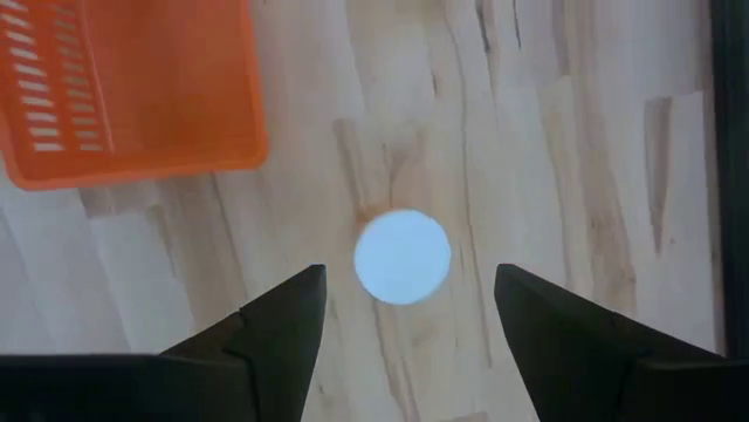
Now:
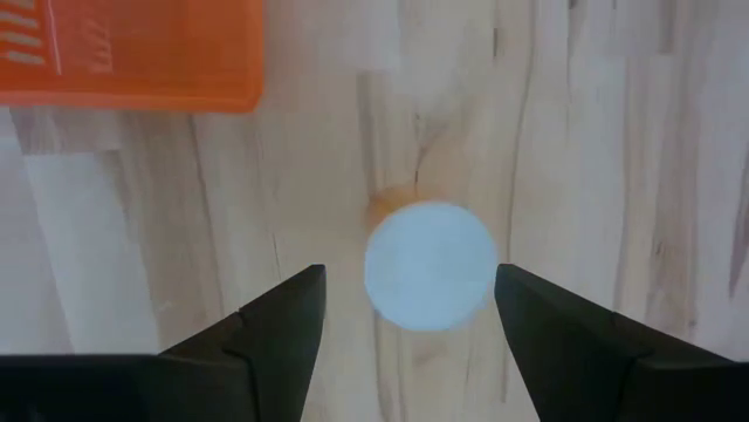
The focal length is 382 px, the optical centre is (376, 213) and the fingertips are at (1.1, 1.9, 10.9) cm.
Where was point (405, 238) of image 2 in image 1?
[380, 238]
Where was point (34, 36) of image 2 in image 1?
[95, 131]
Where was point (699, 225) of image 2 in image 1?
[620, 200]
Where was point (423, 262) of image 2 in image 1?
[396, 253]
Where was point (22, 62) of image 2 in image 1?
[88, 150]
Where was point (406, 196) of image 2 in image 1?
[383, 209]
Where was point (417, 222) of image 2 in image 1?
[387, 225]
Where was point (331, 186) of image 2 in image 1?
[324, 210]
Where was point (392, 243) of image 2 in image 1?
[373, 245]
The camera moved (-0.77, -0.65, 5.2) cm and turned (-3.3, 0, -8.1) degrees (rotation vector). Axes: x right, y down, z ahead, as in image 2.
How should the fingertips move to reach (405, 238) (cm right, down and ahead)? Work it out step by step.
In image 1: (380, 238)
Lens distortion: small
Without the rotation = (380, 238) rotated by (3.3, 0, 8.1) degrees = (378, 216)
Disparity in x = 378 - 405 = -27 px
Pixels from centre = 378 - 376 = 2 px
Depth = (focal length · move right - pixels from centre · move ahead) / disparity = (382 · (-0.77) - 2 · 5.2) / (-27) = (-294.14 - 10.4) / (-27) = -304.54 / (-27) = 11.3 cm
Right of the camera = (x - centre x) · depth / focal length = (405 - 376) · 11.3 / 382 = 0.9 cm
Down from the camera = (y - centre y) · depth / focal length = (238 - 213) · 11.3 / 382 = 0.7 cm
Offset = (right, down, depth) - fingertips = (0.9, 0.7, 11.3) - (1.1, 1.9, 10.9) = (-0.2, -1.2, 0.4) cm
Would the fingertips close on that exact spot? maybe
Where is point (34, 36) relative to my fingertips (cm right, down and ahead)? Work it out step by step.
In image 1: (95, 131)
Lens distortion: small
Without the rotation = (95, 131) rotated by (3.3, 0, 8.1) degrees = (106, 68)
Disparity in x = 106 - 34 = 72 px
Pixels from centre = 106 - 376 = -270 px
Depth = (focal length · move right - pixels from centre · move ahead) / disparity = (382 · (-0.77) - (-270) · 5.2) / 72 = (-294.14 - (-1404)) / 72 = 1109.86 / 72 = 15.4 cm
Right of the camera = (x - centre x) · depth / focal length = (34 - 376) · 15.4 / 382 = -13.8 cm
Down from the camera = (y - centre y) · depth / focal length = (36 - 213) · 15.4 / 382 = -7.1 cm
Offset = (right, down, depth) - fingertips = (-13.8, -7.1, 15.4) - (1.1, 1.9, 10.9) = (-14.9, -9.0, 4.5) cm
Would the fingertips close on that exact spot? no
